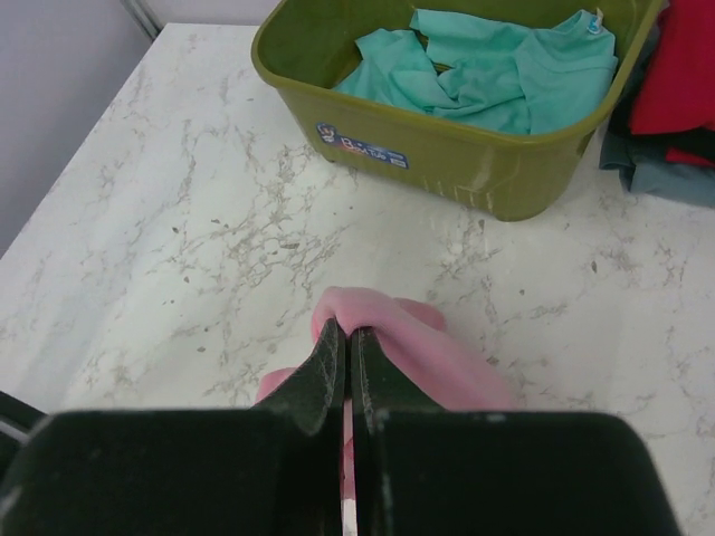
Camera distance of point (67,500) in cm? Use a full sentence.
In this image, the depth of point (67,500) is roughly 3.0 cm.
How far is point (89,61) from point (323,460) in cm? Tell me briefly.
Point (89,61) and point (323,460) sit about 97.4 cm from each other.
Can you tell me which is farther away, point (408,225) or point (382,20)? Use a full sentence.
Of point (408,225) and point (382,20), the more remote from the camera is point (382,20).
Can you tell how far point (704,290) is from the camera in cm? Tell me briefly.
The depth at point (704,290) is 42.8 cm.
Point (382,20) is how far from point (704,290) in cm? Use a full sentence.
Measured point to point, point (704,290) and point (382,20) are 53.3 cm apart.
Can you tell me which is farther away, point (323,460) or point (89,61)? Use a full sentence.
In terms of distance to the camera, between point (323,460) and point (89,61) the larger belongs to point (89,61).
